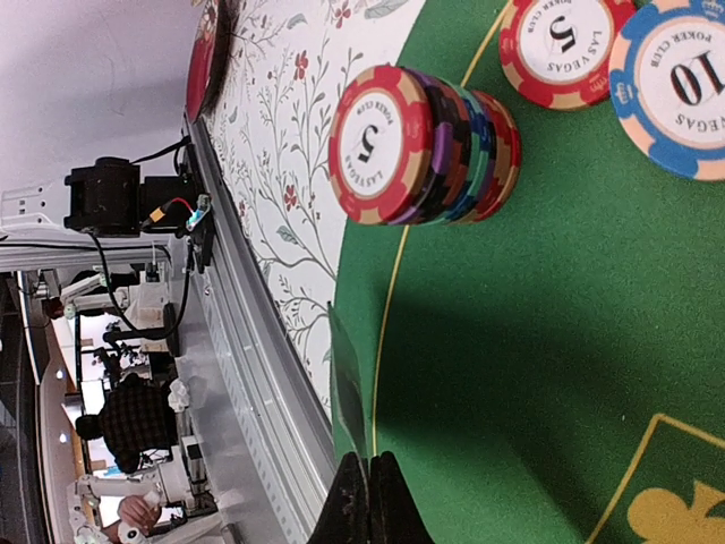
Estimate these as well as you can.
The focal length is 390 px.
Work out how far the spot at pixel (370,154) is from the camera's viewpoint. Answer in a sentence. I'd estimate 8.9 centimeters.
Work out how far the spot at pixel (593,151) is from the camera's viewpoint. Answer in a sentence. I'd estimate 7.5 centimeters.
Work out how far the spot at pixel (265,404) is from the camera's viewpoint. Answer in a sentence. I'd estimate 27.2 centimeters.
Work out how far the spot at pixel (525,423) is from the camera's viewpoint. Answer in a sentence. I'd estimate 9.4 centimeters.
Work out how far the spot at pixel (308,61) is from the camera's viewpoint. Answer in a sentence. I'd estimate 18.9 centimeters.
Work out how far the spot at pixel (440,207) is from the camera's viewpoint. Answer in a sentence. I'd estimate 8.6 centimeters.
